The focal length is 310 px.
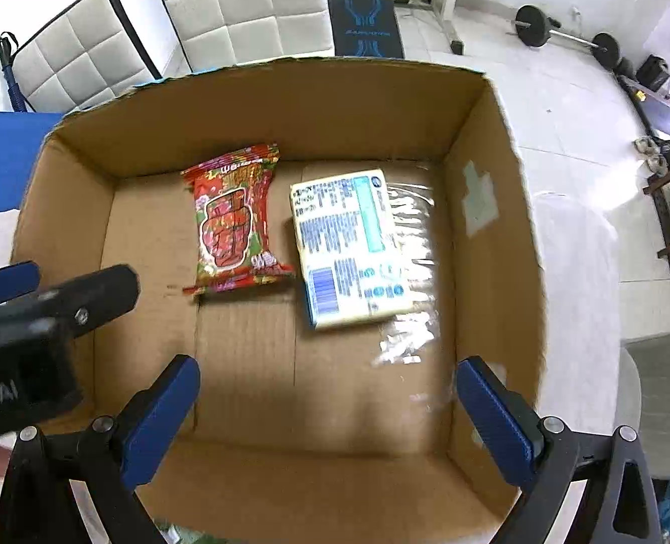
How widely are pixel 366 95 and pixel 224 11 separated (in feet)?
2.384

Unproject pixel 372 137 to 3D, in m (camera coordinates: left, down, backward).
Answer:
(-0.030, -0.107, -0.228)

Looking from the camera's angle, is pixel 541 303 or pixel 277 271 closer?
pixel 541 303

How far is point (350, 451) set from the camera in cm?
21.3

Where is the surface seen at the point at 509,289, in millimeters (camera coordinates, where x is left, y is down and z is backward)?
(-96, 10, -151)

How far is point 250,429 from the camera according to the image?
0.717 ft

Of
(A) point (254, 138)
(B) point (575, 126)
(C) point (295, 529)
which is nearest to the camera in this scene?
(C) point (295, 529)

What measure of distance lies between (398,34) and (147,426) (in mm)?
1465

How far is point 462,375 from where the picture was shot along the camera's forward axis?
99 mm

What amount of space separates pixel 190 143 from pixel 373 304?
20.0cm

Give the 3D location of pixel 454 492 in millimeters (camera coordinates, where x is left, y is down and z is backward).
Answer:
(-76, 139, -148)

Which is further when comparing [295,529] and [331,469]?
[331,469]

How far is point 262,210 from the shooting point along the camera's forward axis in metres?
0.240

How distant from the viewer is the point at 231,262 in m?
0.224

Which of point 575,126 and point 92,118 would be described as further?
point 575,126

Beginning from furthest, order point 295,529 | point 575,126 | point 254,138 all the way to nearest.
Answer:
point 575,126
point 254,138
point 295,529

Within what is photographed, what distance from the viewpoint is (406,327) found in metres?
0.231

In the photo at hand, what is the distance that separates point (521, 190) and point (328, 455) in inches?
8.84

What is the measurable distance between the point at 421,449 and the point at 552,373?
5.42 inches

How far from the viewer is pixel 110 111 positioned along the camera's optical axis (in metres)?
0.172

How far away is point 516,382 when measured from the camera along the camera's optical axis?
134 mm

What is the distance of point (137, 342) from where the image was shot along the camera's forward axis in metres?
0.233

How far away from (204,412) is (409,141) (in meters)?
0.278
